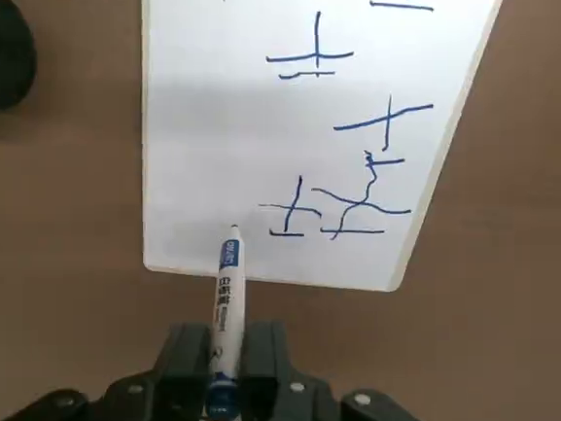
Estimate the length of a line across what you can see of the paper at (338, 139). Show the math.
Actual size ≈ 22.0 cm
Endpoints: (144, 139), (450, 139)
Size in pixels = 450 − 144 = 306 px
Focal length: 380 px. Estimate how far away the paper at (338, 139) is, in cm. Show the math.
Distance = focal length × actual size ÷ size in pixels = 380 × 22.0 ÷ 306 = 27.3 cm
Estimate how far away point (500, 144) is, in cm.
27.3
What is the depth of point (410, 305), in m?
0.339
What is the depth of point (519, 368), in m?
0.379
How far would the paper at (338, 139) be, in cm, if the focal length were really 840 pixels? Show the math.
Distance = focal length × actual size ÷ size in pixels = 840 × 22.0 ÷ 306 = 60.4 cm
